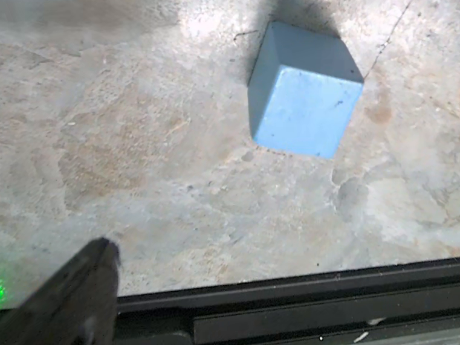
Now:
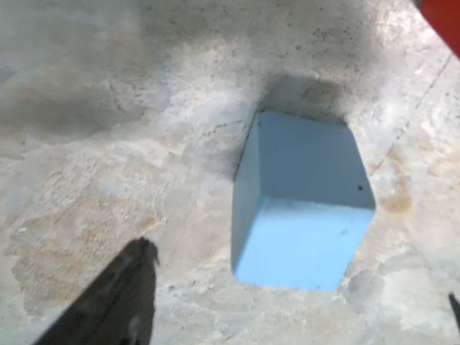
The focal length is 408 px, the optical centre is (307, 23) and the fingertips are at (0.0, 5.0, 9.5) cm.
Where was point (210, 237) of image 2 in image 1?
[226, 139]
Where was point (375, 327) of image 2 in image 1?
[360, 237]
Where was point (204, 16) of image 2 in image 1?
out of view
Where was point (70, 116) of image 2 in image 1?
[122, 19]
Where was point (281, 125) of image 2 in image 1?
[290, 30]
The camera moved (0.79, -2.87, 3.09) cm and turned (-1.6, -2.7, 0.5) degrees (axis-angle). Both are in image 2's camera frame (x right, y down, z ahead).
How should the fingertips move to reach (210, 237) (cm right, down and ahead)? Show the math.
Same point in image 1: (226, 139)
Lens distortion: small
Corrected for the turn = (226, 139) rotated by (1.6, 2.7, -0.5) degrees = (247, 127)
Shift in y = 127 − 237 = -110 px
Pixels from centre = 127 − 23 = 104 px
Depth = (focal length × move down − pixels from centre × move ahead) ÷ shift = (408 × (-2.87) − 104 × 3.09) ÷ (-110) = (-1170.96 − 321.36) ÷ (-110) = -1492.32 ÷ (-110) = 13.6 cm
Right of the camera ≈ -3.2 cm
Down from the camera ≈ 6.7 cm
Offset = (right, down, depth) − fingertips = (-3.2, 6.7, 13.6) − (0.0, 5.0, 9.5) = (-3.2, 1.7, 4.1) cm
Between the fingers? no
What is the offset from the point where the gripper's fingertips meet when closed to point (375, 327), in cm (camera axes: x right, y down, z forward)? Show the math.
Same point in image 1: (360, 237)
Lens distortion: small
Corrected for the turn = (360, 237) rotated by (1.6, 2.7, -0.5) degrees = (381, 224)
Shift in y = 224 − 327 = -103 px
Pixels from centre = 224 − 23 = 201 px
Depth = (focal length × move down − pixels from centre × move ahead) ÷ shift = (408 × (-2.87) − 201 × 3.09) ÷ (-103) = (-1170.96 − 621.09) ÷ (-103) = -1792.05 ÷ (-103) = 17.4 cm
Right of the camera ≈ 2.9 cm
Down from the camera ≈ 12.2 cm
Offset = (right, down, depth) − fingertips = (2.9, 12.2, 17.4) − (0.0, 5.0, 9.5) = (2.9, 7.2, 7.9) cm
Between the fingers? no
